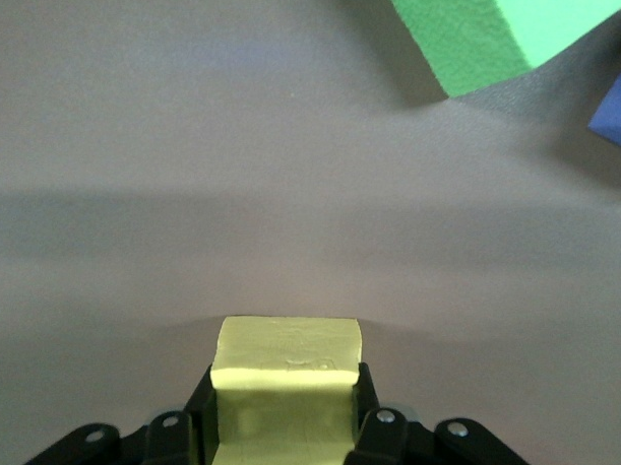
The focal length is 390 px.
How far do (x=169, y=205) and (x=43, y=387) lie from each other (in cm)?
11.9

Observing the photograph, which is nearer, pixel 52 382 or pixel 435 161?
pixel 435 161

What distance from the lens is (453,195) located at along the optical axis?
17.9 cm

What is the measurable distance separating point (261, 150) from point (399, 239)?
7.5cm

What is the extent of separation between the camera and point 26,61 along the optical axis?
0.543 feet

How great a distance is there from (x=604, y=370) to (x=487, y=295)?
0.258 feet

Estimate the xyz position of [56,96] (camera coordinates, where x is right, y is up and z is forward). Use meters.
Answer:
(-0.109, 0.058, 0.169)

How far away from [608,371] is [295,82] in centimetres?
21.4

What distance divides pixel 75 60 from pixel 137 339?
13.0cm

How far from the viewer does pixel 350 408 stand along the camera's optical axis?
136mm

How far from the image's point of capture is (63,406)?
20.3cm

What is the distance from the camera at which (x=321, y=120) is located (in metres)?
0.171

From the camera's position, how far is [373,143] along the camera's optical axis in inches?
6.83

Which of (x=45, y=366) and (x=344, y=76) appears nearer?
(x=344, y=76)

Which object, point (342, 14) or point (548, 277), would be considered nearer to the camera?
point (342, 14)

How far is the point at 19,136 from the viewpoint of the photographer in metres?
0.173

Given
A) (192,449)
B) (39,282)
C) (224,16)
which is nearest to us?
(192,449)

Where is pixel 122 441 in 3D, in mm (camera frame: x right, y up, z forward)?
(-54, -60, 112)

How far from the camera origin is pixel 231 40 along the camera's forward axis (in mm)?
164

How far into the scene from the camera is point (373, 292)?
190 millimetres

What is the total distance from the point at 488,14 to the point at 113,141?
152mm

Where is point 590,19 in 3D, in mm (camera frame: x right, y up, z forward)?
(77, 59, 108)

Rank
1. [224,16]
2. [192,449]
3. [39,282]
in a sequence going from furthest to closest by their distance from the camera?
[39,282] > [224,16] > [192,449]
